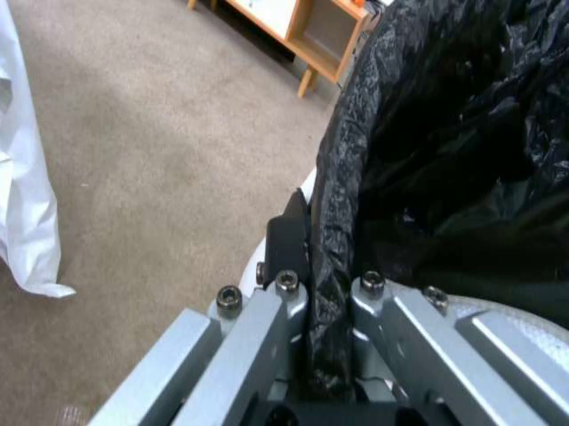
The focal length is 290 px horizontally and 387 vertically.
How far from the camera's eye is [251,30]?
1.72 meters

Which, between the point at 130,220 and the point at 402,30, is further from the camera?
the point at 130,220

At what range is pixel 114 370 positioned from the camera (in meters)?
0.49

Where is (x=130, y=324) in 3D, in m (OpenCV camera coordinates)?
(-0.289, 0.158, 0.541)

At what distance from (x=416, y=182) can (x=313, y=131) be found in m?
1.15

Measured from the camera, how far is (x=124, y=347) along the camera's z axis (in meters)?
0.52

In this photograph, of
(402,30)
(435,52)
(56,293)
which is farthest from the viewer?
(56,293)

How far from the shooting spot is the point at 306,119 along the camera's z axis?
135.8cm

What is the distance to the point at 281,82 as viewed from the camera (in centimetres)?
147.4

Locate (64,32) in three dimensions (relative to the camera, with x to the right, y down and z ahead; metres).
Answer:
(-0.719, -0.442, 0.944)

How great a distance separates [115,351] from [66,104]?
56.1 centimetres

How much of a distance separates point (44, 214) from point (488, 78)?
578 mm

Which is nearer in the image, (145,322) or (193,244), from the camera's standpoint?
(145,322)

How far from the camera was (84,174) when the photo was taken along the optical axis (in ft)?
2.22

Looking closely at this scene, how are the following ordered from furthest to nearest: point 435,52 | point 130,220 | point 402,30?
1. point 130,220
2. point 435,52
3. point 402,30

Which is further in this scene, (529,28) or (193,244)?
(193,244)

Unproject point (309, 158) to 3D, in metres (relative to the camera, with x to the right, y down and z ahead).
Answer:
(0.100, -0.163, 1.170)

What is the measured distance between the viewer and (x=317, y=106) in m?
1.50

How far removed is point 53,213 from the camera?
47.9 centimetres

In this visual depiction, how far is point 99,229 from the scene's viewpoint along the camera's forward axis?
61.9cm

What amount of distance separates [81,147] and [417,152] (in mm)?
796

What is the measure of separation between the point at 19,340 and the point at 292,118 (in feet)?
3.52

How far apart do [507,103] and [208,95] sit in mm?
1064
